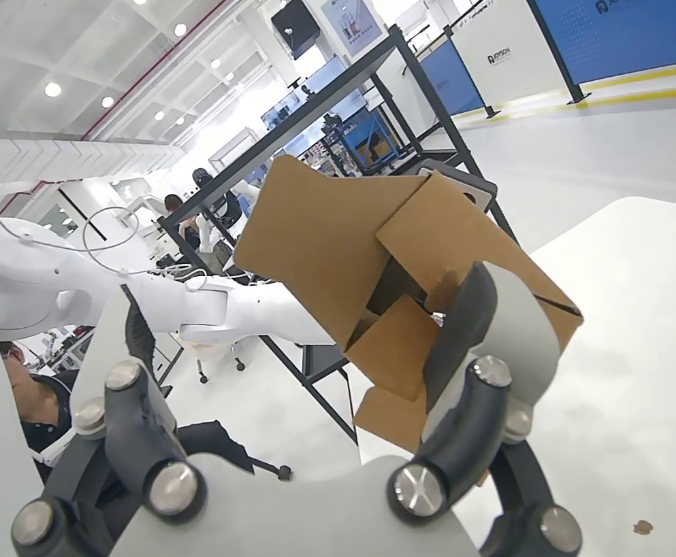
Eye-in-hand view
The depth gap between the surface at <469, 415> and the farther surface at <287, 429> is 138.4 centimeters.
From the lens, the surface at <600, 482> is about 31.8 centimeters away.
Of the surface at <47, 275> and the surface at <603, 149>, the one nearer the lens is the surface at <47, 275>.
